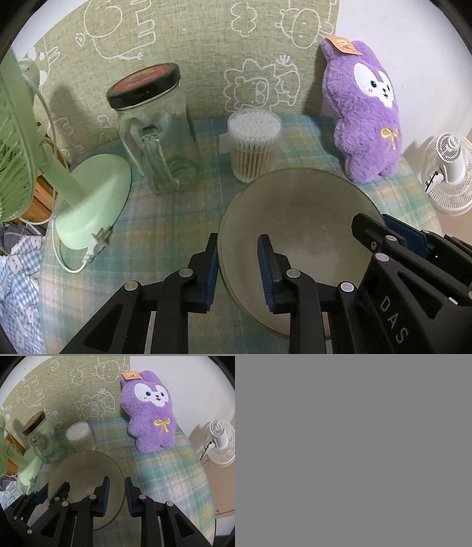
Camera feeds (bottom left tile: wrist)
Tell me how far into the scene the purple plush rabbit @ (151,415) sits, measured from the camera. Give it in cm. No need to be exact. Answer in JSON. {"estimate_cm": 16}
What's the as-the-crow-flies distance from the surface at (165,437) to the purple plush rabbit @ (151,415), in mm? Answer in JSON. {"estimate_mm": 63}
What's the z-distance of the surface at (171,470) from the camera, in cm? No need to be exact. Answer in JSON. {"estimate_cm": 19}
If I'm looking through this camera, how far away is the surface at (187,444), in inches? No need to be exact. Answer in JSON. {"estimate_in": 9}
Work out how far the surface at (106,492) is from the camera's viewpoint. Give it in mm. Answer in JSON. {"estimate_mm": 89}
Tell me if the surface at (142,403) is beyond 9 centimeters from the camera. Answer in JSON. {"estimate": true}
